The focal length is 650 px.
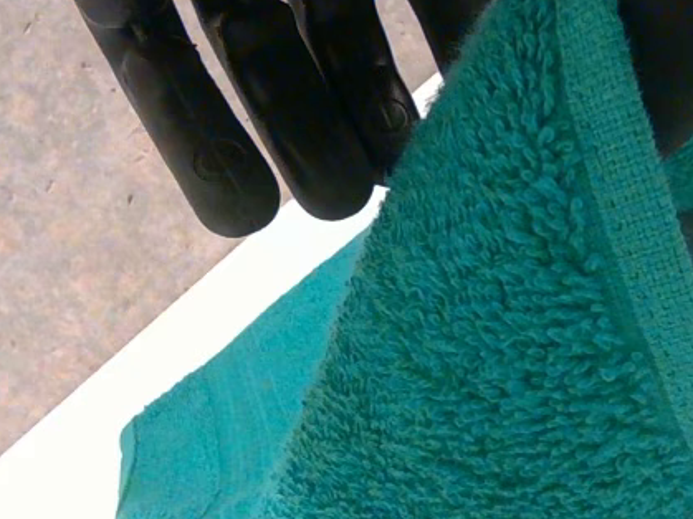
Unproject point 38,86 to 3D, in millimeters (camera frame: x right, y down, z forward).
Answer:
(-260, -148, 567)

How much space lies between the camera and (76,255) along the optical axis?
23.71 inches

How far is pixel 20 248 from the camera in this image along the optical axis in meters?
0.586

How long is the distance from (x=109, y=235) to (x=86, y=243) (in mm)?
20

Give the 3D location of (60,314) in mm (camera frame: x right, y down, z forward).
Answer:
(-254, 49, 606)

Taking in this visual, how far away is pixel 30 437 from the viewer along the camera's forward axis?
59.7cm

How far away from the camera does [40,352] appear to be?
1.987 ft

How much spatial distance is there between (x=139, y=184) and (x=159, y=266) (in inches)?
3.13

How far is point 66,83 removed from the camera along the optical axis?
1.884ft

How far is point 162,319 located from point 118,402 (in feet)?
0.322

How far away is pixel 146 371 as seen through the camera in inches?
21.93

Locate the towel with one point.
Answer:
(506,384)

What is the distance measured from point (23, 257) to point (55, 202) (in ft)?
0.177

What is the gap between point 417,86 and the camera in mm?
692

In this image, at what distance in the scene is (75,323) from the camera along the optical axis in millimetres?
612
